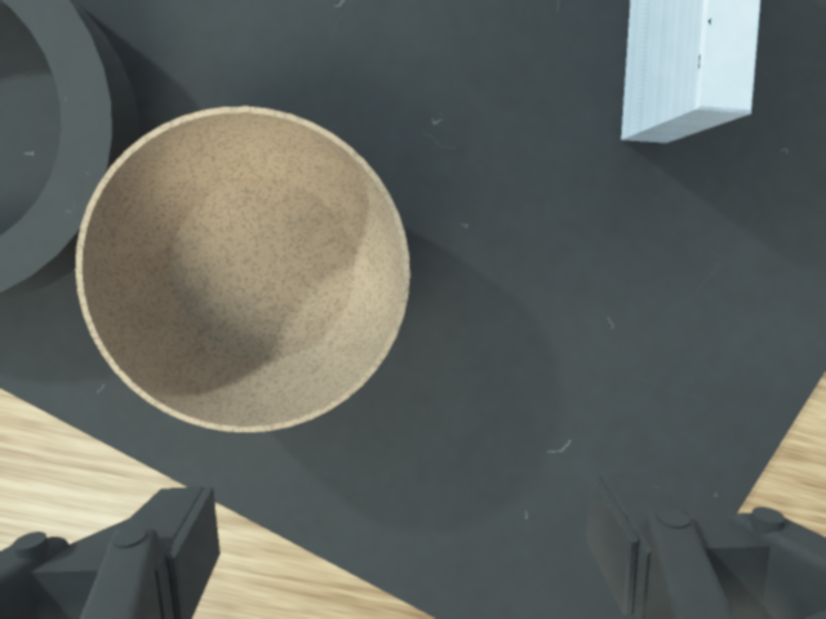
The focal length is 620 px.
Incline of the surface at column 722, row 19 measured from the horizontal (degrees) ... 0
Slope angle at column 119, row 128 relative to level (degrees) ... 90
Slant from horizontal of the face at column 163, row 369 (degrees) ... 74
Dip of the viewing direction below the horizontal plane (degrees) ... 81
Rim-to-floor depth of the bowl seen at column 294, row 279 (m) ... 0.034
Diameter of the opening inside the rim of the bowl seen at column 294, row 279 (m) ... 0.078
